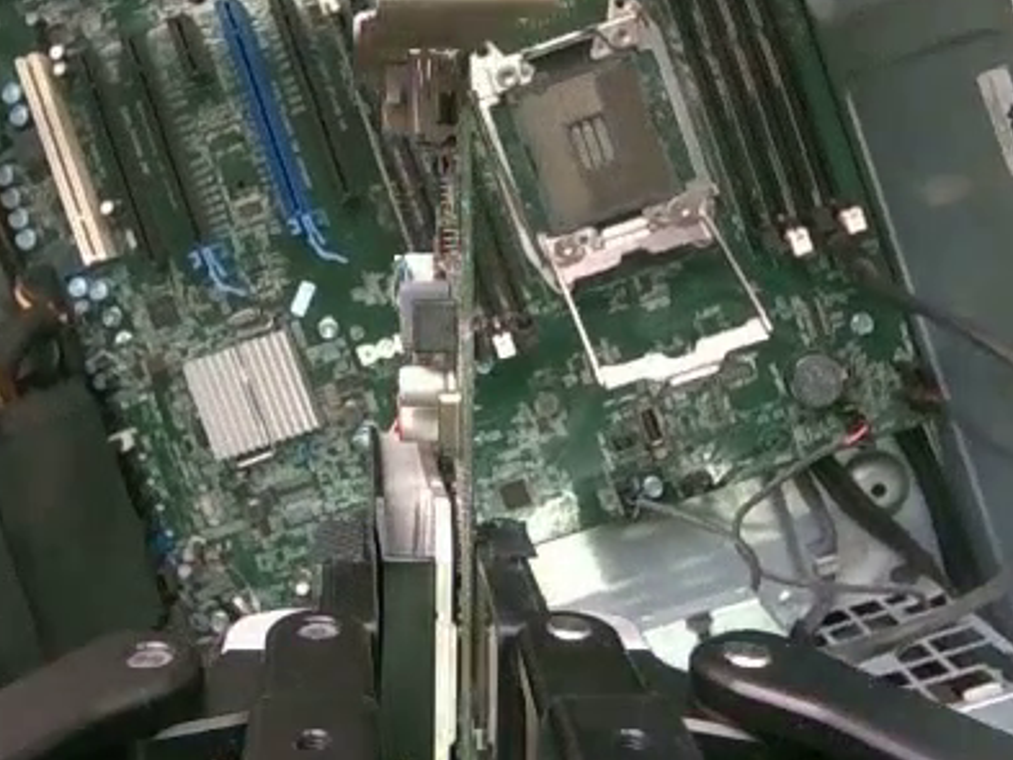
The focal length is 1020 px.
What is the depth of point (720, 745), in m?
0.096
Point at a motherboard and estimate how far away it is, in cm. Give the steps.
Location: (194, 163)
Edge pixels: (61, 277), (807, 29)
Apparent size = sqrt((807 - 61)**2 + (277 - 29)**2) = 786 px
Physical size ~ 30.5 cm
Distance from the camera = focal length * physical size / apparent size = 1020 * 30.5 / 786 = 39.6 cm
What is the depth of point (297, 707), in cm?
9.0
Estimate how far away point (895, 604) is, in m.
0.392
